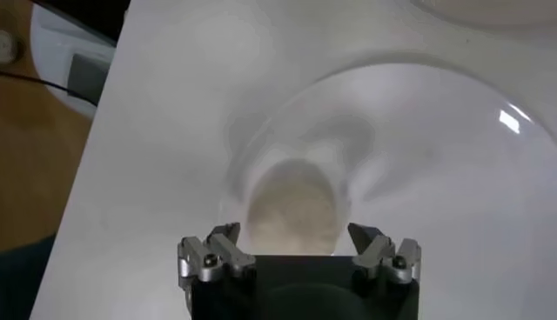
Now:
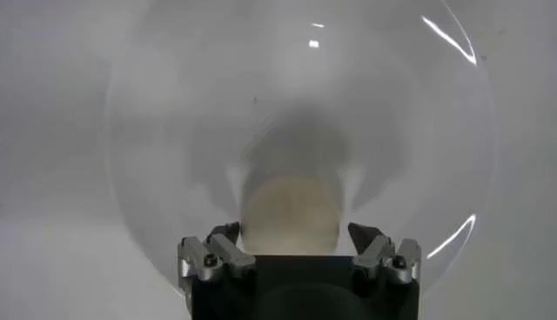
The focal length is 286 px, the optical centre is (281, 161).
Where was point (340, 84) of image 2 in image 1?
[434, 203]
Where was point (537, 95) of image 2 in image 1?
out of view
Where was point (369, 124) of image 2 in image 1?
[454, 247]
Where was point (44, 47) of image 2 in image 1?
[184, 117]
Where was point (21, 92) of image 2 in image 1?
[158, 151]
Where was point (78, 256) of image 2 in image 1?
[170, 299]
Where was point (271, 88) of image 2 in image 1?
[367, 193]
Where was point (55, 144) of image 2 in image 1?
[173, 200]
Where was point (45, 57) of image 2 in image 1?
[182, 126]
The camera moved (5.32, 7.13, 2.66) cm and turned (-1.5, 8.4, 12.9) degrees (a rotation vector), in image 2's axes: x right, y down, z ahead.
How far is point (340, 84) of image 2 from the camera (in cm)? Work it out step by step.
Match in image 1: (434, 203)
Lens distortion: small
Corrected for the turn = (434, 203) rotated by (1.5, -8.4, -12.9) degrees = (388, 165)
Shift in y = 165 - 84 = 81 px
Pixels from centre = 165 - 161 = 4 px
Depth = (focal length * move down - pixels from centre * move ahead) / shift = (286 * 7.13 - 4 * 2.66) / 81 = (2039.18 - 10.64) / 81 = 2028.54 / 81 = 25.0 cm
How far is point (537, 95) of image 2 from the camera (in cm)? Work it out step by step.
Match in image 1: out of view, so can't triangulate
Depth by eye ~ 27.0 cm
